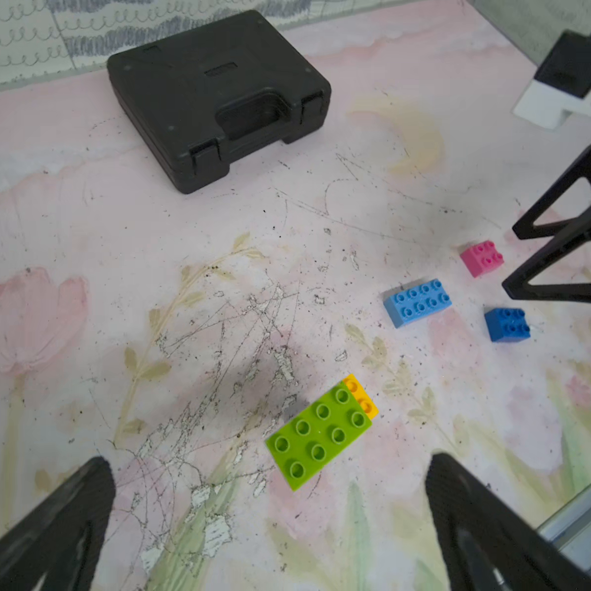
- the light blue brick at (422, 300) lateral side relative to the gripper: right
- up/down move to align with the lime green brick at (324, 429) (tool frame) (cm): down: 8.1
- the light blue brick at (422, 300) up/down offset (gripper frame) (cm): down: 8.7
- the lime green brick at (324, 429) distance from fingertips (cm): 12.3
